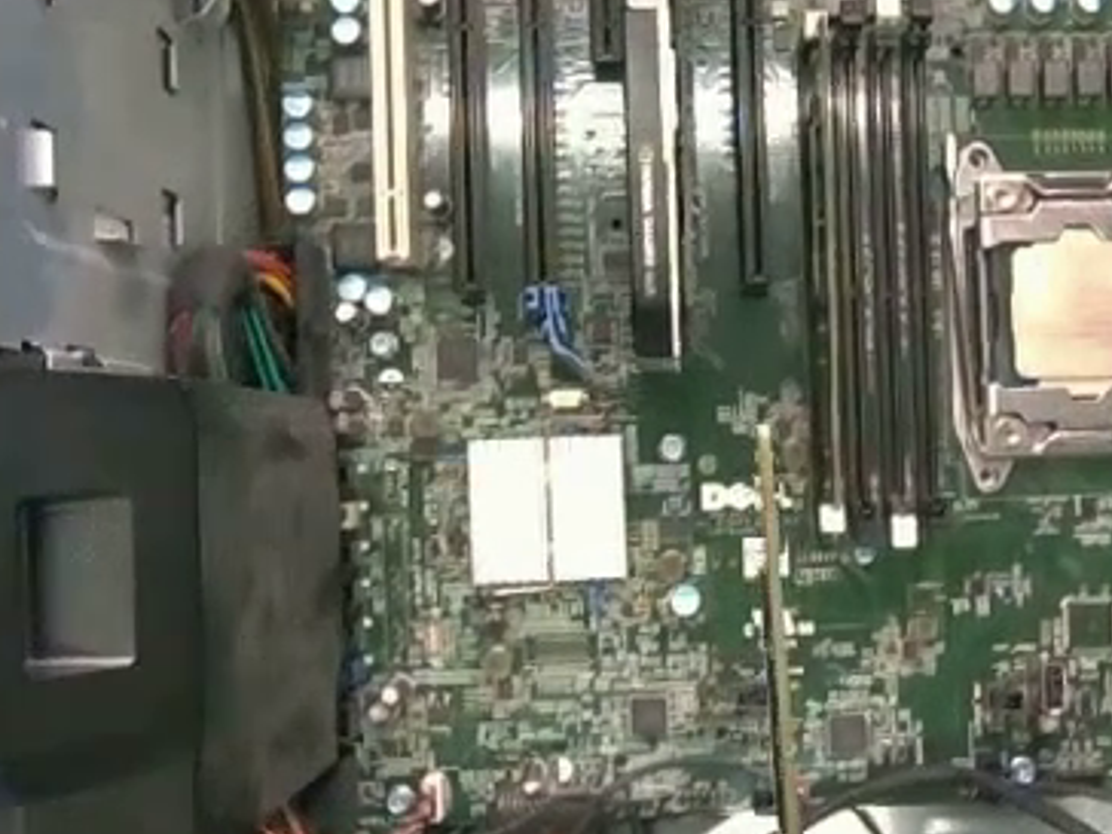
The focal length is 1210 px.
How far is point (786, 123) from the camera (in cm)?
35.5
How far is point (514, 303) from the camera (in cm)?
35.3
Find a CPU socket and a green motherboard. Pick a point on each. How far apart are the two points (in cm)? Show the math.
CPU socket: at (1079, 334), depth ≈ 35.3 cm
Green motherboard: at (930, 148), depth ≈ 35.8 cm
Offset across the image ≈ 7.0 cm
Depth offset = 35.8 - 35.3 = 0.5 cm
Total distance = √(offset across the image² + depth offset²) = √(7.0² + 0.5²) = 7.0 cm
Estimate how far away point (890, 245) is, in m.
0.35
